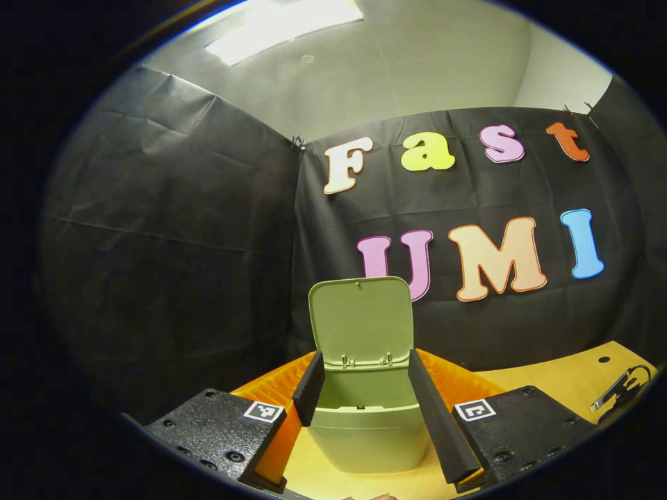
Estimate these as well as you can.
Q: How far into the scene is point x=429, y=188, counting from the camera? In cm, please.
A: 75.2cm
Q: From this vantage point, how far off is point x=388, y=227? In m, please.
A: 0.815m
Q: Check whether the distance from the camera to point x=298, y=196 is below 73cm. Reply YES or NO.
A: NO
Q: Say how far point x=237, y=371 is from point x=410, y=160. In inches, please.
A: 44.5in
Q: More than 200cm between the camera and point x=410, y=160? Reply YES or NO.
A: NO
